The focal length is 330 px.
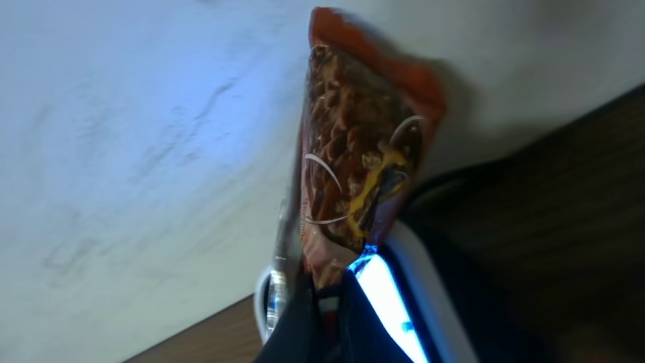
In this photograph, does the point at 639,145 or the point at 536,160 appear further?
the point at 536,160

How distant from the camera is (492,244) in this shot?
0.558 feet

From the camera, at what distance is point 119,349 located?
1.211ft

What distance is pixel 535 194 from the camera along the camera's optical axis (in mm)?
161

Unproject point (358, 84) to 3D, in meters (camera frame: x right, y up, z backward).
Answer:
(0.010, 0.025, -0.085)

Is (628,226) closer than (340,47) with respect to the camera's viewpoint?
No

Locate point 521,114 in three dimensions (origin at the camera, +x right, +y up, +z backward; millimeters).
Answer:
(90, 29, -144)

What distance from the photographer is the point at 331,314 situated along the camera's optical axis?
7.8 centimetres

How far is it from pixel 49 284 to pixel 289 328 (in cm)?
22.3

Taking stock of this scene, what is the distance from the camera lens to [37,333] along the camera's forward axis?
276mm

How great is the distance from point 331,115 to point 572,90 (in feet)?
0.384

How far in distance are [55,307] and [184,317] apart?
10.3cm

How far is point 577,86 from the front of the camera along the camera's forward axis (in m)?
0.135

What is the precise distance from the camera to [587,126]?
15.5cm

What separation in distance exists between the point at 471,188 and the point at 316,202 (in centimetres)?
13.7

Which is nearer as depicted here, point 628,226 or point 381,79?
point 381,79

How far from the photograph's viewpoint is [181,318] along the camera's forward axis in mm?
311

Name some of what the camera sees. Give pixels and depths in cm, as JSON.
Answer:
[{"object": "orange printed snack packet", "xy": [359, 160], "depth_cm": 8.3}]
